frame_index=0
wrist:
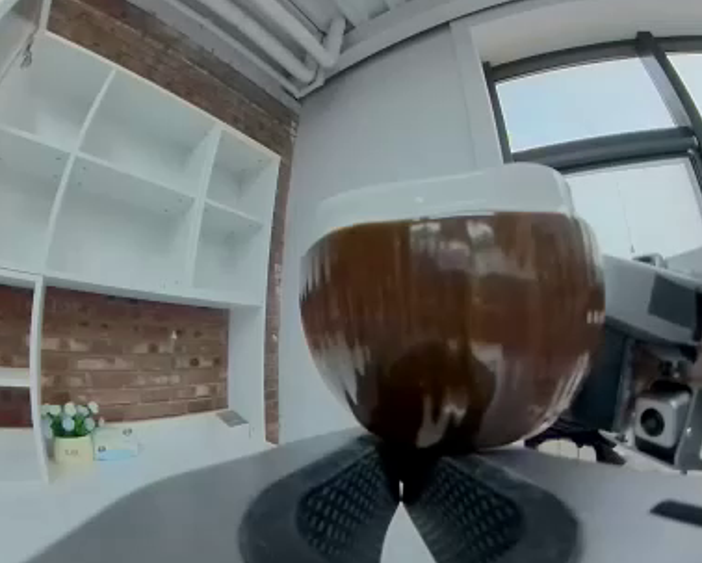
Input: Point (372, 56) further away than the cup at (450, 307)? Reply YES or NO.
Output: YES
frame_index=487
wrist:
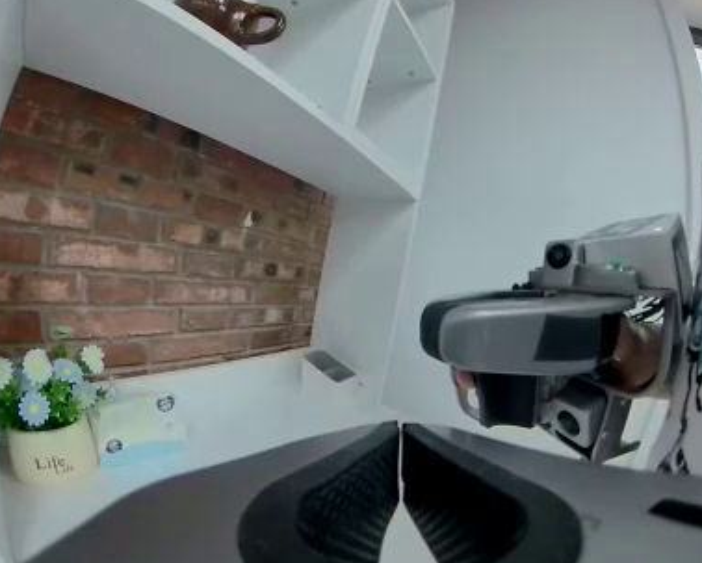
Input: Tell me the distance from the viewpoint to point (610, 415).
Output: 11.1 cm
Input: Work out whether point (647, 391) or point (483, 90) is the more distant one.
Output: Point (483, 90)
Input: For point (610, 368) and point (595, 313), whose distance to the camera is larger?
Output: Point (610, 368)
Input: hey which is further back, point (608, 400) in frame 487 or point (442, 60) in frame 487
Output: Point (442, 60) in frame 487
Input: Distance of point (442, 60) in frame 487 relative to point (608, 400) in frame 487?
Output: 82.1 cm
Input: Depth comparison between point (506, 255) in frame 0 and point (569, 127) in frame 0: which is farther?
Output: Point (569, 127) in frame 0
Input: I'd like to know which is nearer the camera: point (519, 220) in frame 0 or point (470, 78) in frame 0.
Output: Point (519, 220) in frame 0
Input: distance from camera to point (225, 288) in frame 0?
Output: 118.3 cm
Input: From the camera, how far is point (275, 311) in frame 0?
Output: 149.6 cm
